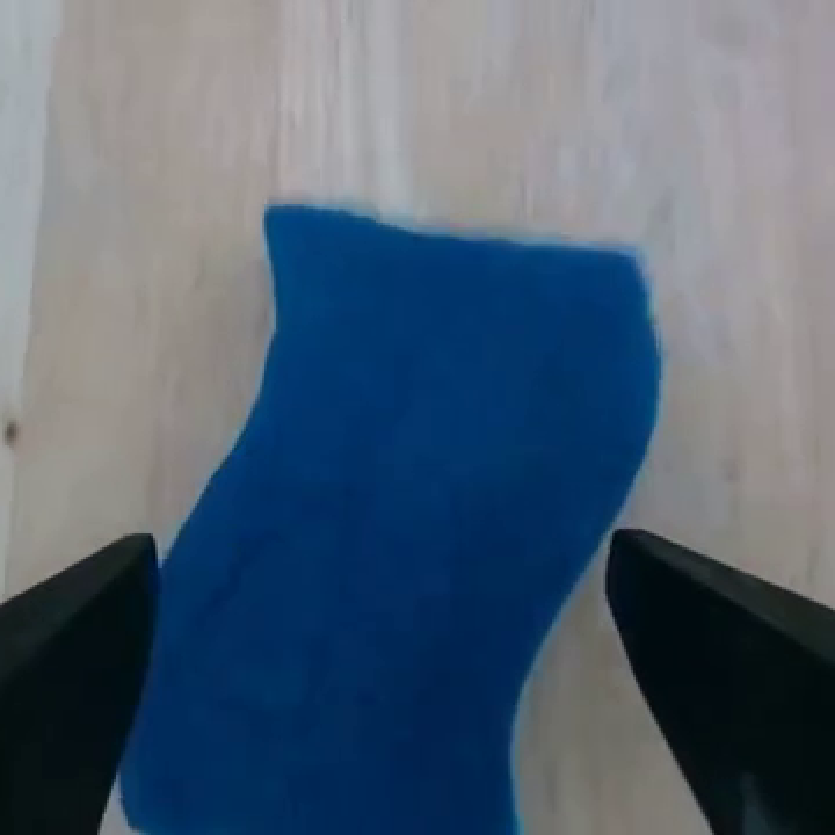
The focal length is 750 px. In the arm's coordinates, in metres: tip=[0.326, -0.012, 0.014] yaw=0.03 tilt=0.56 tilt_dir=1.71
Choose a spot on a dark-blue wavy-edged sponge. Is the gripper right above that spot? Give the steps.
Dark-blue wavy-edged sponge: pixel (407, 523)
Where the gripper would land: (374, 560)
Error right in the picture ≈ 0.005 m
Error up in the picture ≈ 0.007 m
Picture right, in the arm's axes = (cos(yaw), sin(yaw)) = (cos(0.03), sin(0.03)) = (1.000, 0.030)
Picture up, in the arm's axes = (-sin(yaw), cos(yaw)) = (-0.030, 1.000)
Move = error right × picture right + error up × picture up = 0.005 × (1.000, 0.030) + 0.007 × (-0.030, 1.000) = (0.005, 0.007) m
Target = tip + move = (0.326, -0.012) + (0.005, 0.007) = (0.331, -0.005) m
Length of the move = √(0.005² + 0.007²) = 0.009 m
Lined up (within 0.02 m)? 0.009 < 0.02, so yes
